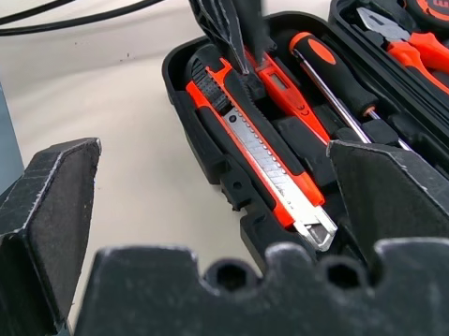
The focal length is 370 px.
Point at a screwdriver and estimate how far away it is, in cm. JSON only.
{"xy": [331, 66], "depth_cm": 26.4}
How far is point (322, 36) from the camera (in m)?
0.289
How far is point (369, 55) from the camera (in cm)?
26.9
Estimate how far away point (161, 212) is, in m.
0.229
